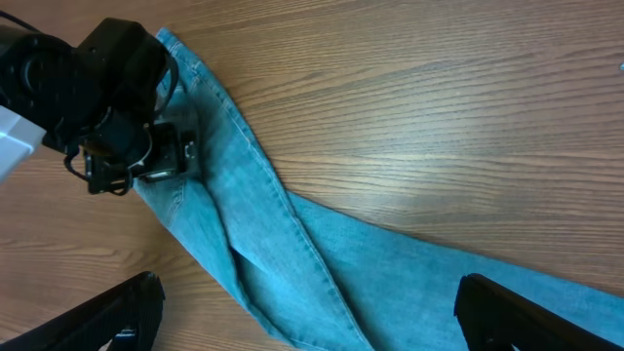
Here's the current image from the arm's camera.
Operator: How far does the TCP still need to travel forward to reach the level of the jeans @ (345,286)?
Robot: 260 mm.
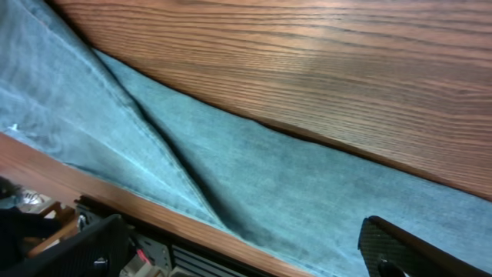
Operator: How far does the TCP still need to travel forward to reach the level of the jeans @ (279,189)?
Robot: 170 mm.
